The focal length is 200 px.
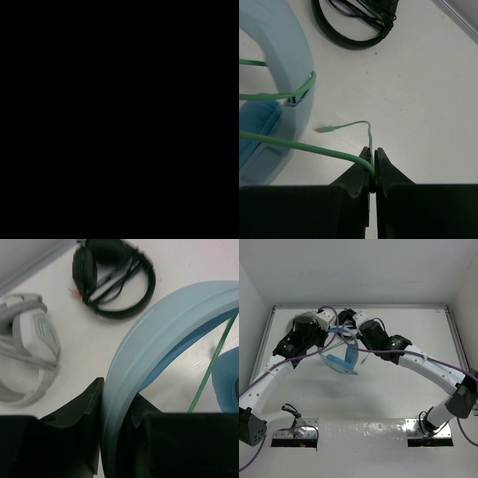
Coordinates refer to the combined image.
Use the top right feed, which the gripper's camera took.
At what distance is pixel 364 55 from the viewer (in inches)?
16.02

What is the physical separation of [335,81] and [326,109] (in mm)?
58

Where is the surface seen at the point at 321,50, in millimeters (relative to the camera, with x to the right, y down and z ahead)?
(-70, -133, 385)

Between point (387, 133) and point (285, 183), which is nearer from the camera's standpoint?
point (285, 183)

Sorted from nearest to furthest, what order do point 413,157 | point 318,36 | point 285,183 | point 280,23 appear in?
1. point 280,23
2. point 285,183
3. point 318,36
4. point 413,157

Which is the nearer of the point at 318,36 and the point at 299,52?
the point at 299,52

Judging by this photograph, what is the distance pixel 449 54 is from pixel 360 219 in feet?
1.666

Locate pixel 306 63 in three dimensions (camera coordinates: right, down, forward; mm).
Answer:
(-30, -33, 118)

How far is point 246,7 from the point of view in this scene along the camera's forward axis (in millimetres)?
90

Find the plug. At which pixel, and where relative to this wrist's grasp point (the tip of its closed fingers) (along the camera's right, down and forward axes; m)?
[324, 129], offset (-0.074, -0.005, 0.226)

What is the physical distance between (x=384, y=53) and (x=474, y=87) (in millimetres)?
258

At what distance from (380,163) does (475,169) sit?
465mm

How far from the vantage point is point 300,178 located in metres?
0.357

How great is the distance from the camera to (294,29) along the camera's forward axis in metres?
0.108

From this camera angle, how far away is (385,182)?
8.0cm

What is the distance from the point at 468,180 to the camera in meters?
0.454

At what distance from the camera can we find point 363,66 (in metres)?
0.405

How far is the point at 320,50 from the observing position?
0.385 metres
